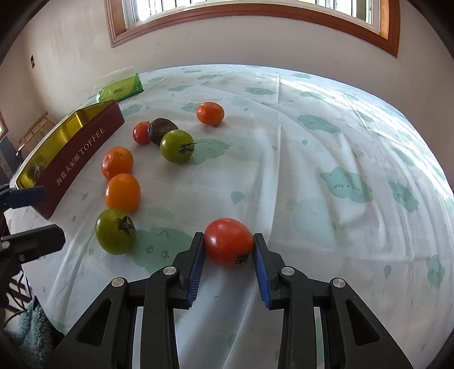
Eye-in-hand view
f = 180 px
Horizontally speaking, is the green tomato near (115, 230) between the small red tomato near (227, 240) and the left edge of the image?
yes
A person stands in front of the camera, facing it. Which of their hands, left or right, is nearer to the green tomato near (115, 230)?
right
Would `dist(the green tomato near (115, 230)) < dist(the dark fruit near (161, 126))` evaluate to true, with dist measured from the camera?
yes
